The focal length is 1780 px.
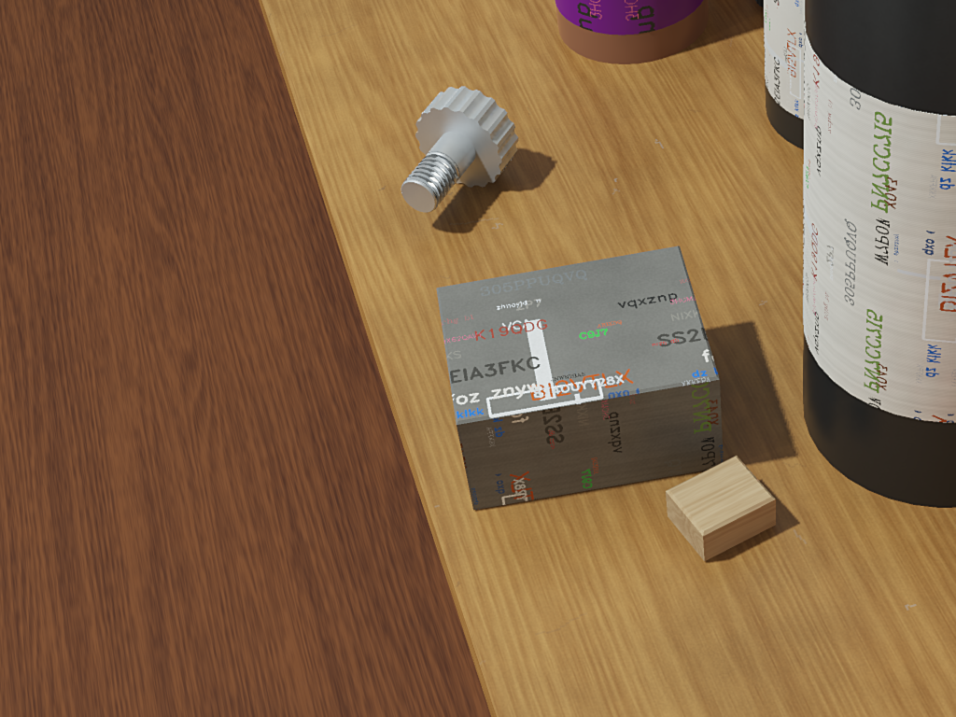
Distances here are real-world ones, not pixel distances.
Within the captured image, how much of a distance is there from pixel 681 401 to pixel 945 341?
0.287 feet

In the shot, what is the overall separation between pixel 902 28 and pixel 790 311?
7.87 inches

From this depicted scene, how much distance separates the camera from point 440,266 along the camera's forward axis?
66.9cm

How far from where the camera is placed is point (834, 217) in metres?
0.503

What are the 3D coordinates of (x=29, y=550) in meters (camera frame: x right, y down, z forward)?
(-0.424, 0.181, 1.680)

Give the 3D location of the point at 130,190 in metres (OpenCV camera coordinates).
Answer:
(-0.401, -0.193, 2.047)

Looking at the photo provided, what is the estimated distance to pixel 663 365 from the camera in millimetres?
558

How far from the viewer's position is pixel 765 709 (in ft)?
1.693

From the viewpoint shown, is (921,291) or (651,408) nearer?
(921,291)

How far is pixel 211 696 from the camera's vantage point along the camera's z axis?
1535 mm

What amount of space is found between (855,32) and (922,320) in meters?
0.094

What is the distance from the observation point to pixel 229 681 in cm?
154.4

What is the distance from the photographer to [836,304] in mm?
525

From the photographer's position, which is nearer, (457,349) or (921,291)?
(921,291)

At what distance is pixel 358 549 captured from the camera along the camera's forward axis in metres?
1.630

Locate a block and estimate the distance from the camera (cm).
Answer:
[721, 508], 55.2 cm

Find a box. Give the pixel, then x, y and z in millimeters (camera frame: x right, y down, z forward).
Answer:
(581,377), at (32, 6, 559)

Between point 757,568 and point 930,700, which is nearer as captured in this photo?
point 930,700

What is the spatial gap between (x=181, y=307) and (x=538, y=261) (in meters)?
1.276
